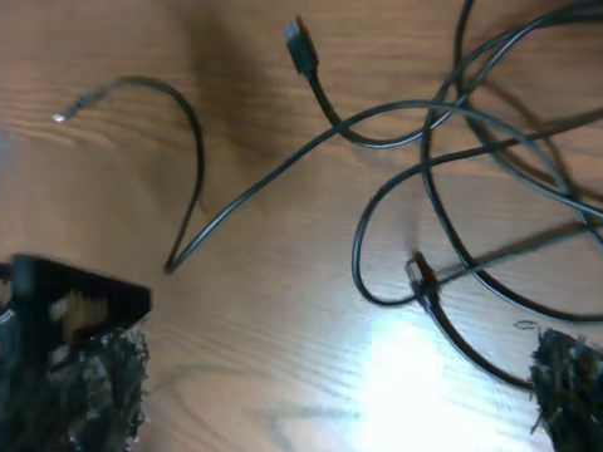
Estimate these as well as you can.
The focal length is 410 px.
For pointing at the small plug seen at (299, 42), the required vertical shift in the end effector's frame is up.
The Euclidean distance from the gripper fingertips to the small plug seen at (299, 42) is 27 cm.
